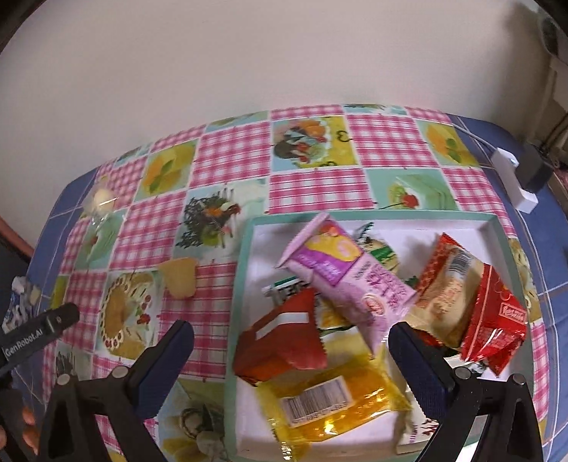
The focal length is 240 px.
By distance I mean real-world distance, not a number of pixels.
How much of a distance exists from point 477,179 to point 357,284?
0.292m

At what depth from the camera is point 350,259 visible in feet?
0.509

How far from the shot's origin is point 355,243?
0.537 feet

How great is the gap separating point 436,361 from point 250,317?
0.174m

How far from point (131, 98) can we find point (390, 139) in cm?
48.6

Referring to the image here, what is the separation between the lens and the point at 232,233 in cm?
26.9

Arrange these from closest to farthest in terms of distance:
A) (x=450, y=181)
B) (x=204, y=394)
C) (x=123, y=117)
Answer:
1. (x=204, y=394)
2. (x=450, y=181)
3. (x=123, y=117)

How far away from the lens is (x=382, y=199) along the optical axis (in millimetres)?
264

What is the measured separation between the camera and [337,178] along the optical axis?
29.1cm

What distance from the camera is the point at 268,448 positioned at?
0.450ft

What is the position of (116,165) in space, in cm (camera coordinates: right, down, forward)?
(-38.1, -16.1, 42.4)

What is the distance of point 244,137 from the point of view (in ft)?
1.179

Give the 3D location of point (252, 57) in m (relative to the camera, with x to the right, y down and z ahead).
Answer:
(-0.053, -0.291, 0.311)

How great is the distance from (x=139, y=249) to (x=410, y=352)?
1.080ft

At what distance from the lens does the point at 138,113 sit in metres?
0.376

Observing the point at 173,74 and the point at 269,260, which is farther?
the point at 173,74

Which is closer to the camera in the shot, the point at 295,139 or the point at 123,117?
the point at 295,139

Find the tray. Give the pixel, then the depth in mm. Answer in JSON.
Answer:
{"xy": [243, 290], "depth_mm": 209}
